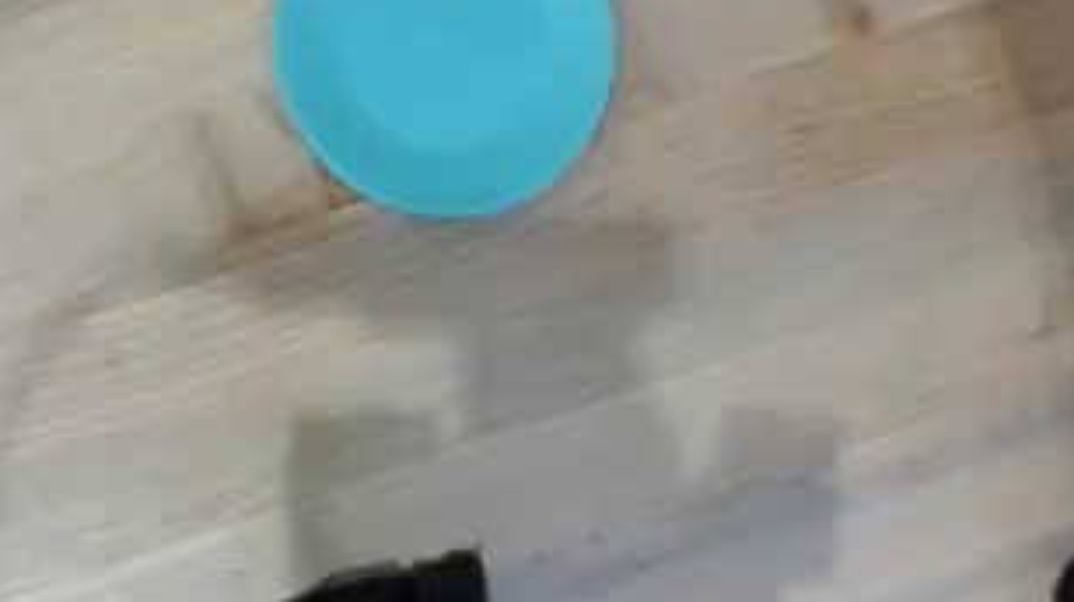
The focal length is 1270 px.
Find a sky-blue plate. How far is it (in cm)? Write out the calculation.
Position in the image: (446, 8)
Edge pixels: (274, 42), (613, 42)
Apparent size = 613 − 274 = 339 px
True size ≈ 11.5 cm
Depth = focal length × true size ÷ apparent size = 1270 × 11.5 ÷ 339 = 43.1 cm
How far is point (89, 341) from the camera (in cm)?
43.8
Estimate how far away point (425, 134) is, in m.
0.44
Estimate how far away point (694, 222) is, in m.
0.45
